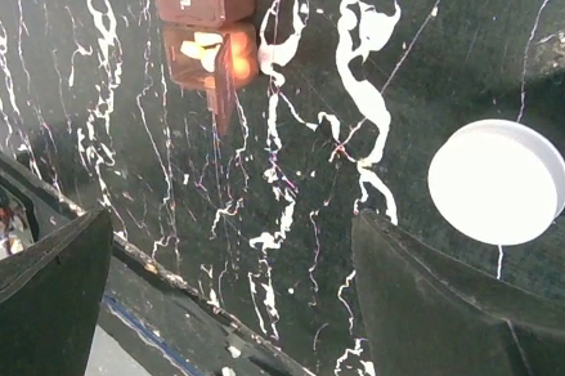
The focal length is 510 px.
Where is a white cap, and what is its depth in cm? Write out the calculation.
Pixel: (498, 177)
Edges: (451, 138), (548, 226)
Apparent size = √((548 - 451)² + (226 - 138)²) = 131 px
Real size ≈ 3.8 cm
Depth = focal length × real size / apparent size = 510 × 3.8 / 131 = 14.8 cm
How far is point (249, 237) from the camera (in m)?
0.276
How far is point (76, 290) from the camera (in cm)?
11.6
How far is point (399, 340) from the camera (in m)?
0.104
